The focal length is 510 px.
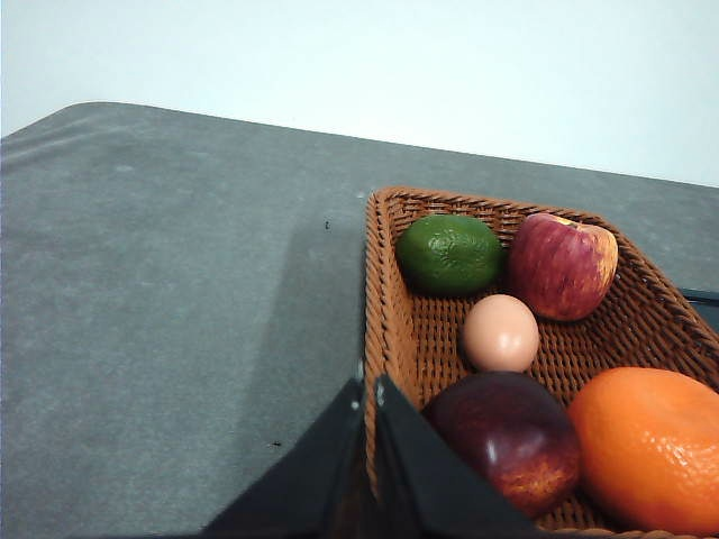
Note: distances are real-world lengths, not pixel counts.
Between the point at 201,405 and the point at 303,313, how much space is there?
0.101 metres

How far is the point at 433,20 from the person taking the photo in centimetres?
64.8

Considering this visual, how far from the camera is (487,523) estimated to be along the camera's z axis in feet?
0.229

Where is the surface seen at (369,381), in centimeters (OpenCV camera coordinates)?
(-0.2, 4.7, 21.1)

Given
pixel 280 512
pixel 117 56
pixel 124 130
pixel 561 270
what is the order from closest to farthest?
pixel 280 512 → pixel 561 270 → pixel 124 130 → pixel 117 56

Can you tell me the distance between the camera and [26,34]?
0.653 meters

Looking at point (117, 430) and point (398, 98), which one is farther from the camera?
point (398, 98)

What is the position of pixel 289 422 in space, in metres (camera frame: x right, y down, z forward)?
(-0.045, 0.082, 0.271)

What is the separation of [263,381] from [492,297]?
0.484ft

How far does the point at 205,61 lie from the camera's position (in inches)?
26.46

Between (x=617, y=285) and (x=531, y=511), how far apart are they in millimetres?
222

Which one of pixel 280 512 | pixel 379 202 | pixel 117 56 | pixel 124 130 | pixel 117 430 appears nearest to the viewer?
pixel 280 512

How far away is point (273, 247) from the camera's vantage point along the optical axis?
42.6 cm

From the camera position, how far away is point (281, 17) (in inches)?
25.40

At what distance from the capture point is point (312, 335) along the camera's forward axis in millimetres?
335

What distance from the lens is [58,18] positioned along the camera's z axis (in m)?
0.644

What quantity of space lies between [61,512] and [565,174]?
2.245ft

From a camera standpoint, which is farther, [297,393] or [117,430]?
[297,393]

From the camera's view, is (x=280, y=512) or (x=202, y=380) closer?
(x=280, y=512)

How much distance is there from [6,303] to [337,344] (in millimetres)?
206

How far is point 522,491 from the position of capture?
191 millimetres

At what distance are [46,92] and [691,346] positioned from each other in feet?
2.597

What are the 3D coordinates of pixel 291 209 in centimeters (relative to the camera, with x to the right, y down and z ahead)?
(-8.0, -5.8, 49.4)
